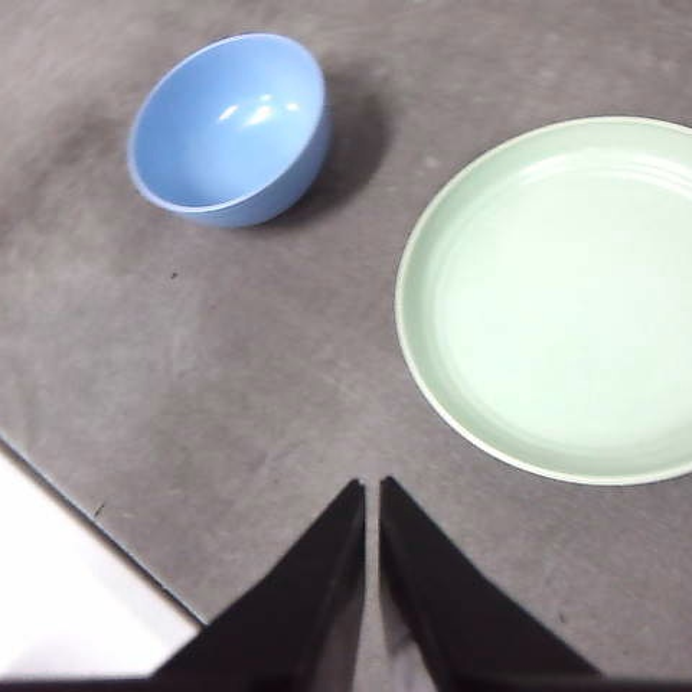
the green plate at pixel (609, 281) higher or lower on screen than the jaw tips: higher
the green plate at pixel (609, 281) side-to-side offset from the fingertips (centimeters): 12.7 to the right
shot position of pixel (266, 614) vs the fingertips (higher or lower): lower
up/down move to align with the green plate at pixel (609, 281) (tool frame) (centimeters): 2.2 down
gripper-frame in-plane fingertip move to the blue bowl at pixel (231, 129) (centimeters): 9.9 to the left and 4.7 up
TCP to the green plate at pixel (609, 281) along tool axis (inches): 9.0
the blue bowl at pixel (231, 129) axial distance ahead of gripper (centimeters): 38.7
